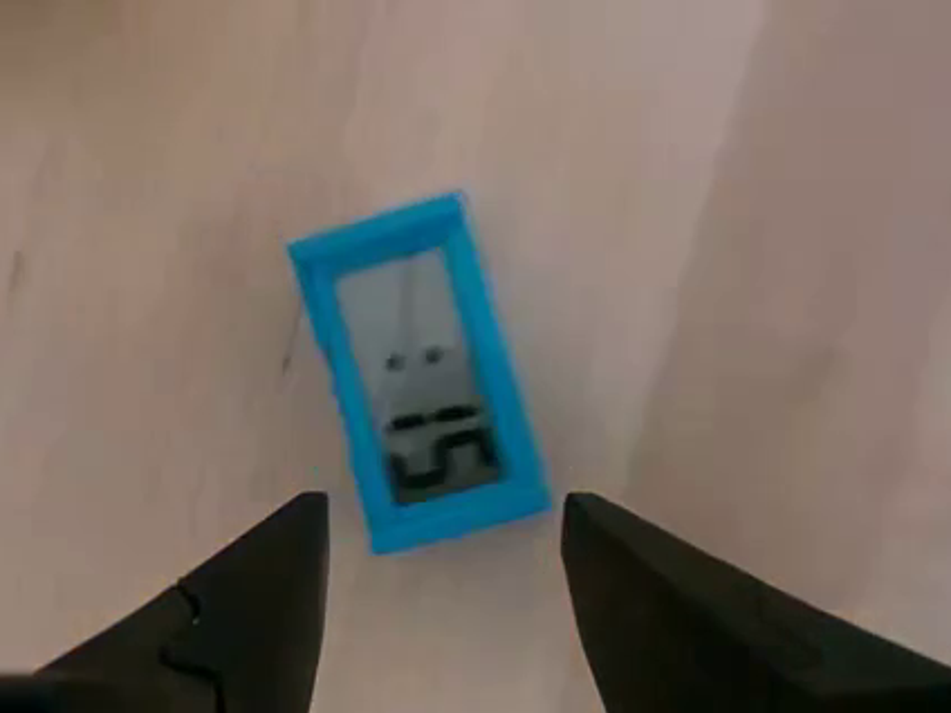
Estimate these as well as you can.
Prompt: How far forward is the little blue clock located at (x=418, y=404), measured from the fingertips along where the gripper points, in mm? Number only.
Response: 34

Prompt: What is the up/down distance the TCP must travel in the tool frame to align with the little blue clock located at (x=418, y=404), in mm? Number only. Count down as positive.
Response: -6

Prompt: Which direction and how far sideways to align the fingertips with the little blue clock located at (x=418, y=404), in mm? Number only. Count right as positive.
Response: -5

